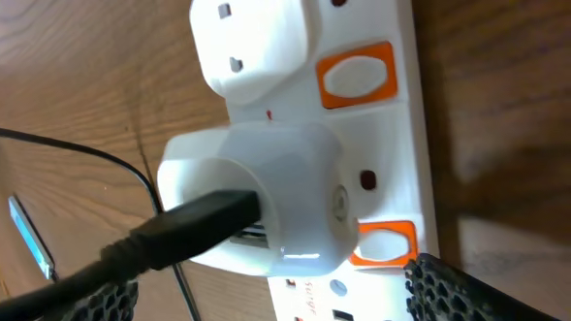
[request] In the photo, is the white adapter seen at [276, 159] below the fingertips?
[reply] No.
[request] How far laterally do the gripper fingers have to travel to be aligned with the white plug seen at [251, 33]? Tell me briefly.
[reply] Approximately 0.2 centimetres to the left.
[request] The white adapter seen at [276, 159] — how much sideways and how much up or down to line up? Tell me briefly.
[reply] Correction is 0.5 centimetres to the right and 4.1 centimetres up.
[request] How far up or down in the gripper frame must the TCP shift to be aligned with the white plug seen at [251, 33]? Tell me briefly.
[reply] That's 7.0 centimetres up, gripper frame.
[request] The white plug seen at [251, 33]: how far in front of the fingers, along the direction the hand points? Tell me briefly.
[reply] 4.3 centimetres forward.
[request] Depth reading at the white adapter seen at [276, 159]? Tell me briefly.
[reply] It's 8.0 centimetres away.
